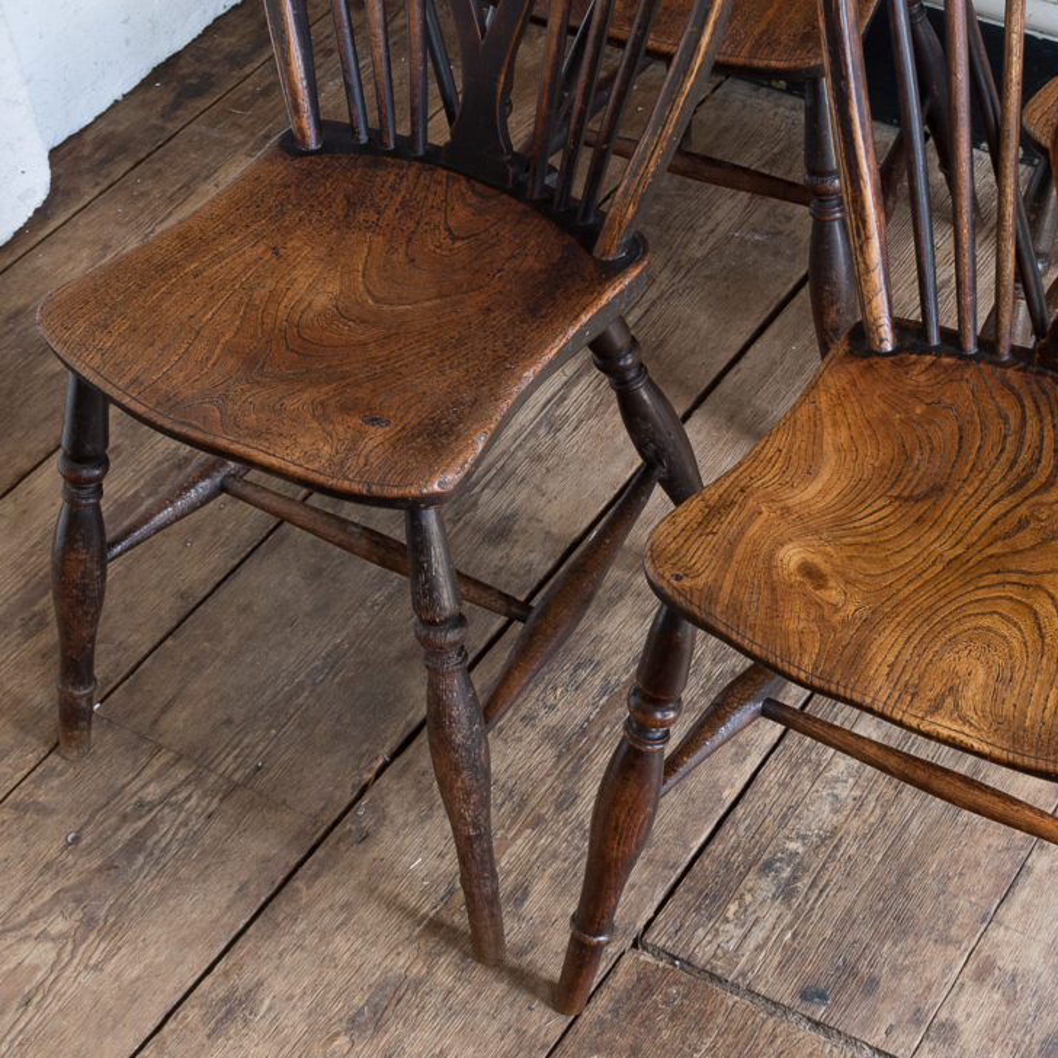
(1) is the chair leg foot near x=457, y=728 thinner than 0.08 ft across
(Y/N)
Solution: N
